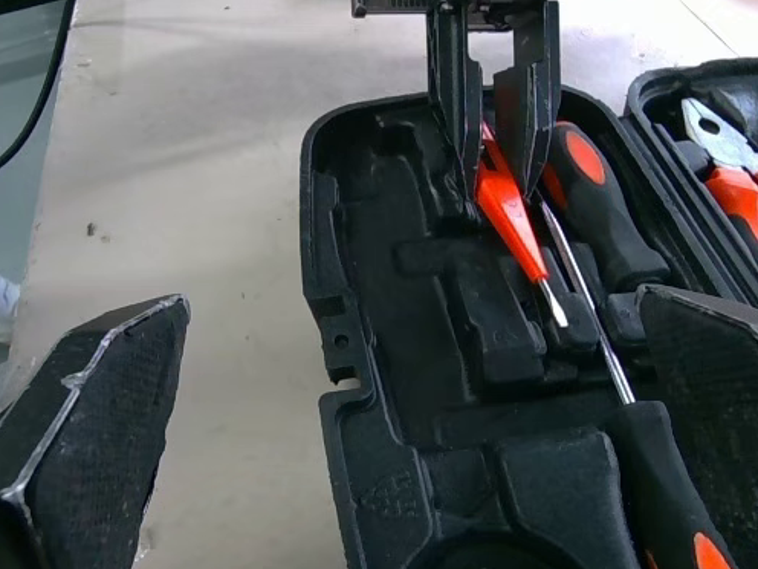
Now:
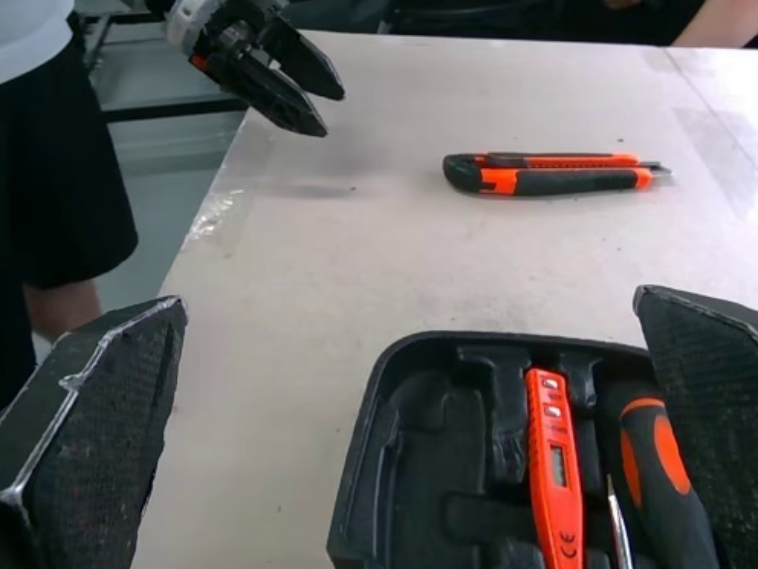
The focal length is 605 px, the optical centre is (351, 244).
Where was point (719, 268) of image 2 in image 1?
[588, 19]
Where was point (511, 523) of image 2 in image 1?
[460, 248]
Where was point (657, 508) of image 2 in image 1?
[580, 201]
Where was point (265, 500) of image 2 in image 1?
[226, 293]
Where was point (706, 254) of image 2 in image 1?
[576, 9]
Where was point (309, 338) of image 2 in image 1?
[224, 150]
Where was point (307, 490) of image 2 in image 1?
[265, 274]
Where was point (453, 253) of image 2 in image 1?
[345, 47]
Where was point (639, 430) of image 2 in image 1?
[553, 147]
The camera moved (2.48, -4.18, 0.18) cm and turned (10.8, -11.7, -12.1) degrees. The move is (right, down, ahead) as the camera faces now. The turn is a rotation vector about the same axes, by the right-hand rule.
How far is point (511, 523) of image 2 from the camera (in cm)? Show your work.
Match in image 1: (460, 248)
Lens distortion: small
With the camera's turn undone = (460, 248) rotated by (-10.8, 11.7, 12.1) degrees = (582, 406)
Shift in y = 406 - 523 = -117 px
Pixels from centre = 406 - 244 = 162 px
Depth = (focal length * move down - pixels from centre * move ahead) / shift = (605 * (-4.18) - 162 * 0.18) / (-117) = (-2528.9 - 29.16) / (-117) = -2558.06 / (-117) = 21.9 cm
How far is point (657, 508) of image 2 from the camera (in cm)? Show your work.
Match in image 1: (580, 201)
Lens distortion: small
With the camera's turn undone = (580, 201) rotated by (-10.8, 11.7, 12.1) degrees = (731, 386)
Shift in y = 386 - 508 = -122 px
Pixels from centre = 386 - 244 = 142 px
Depth = (focal length * move down - pixels from centre * move ahead) / shift = (605 * (-4.18) - 142 * 0.18) / (-122) = (-2528.9 - 25.56) / (-122) = -2554.46 / (-122) = 20.9 cm
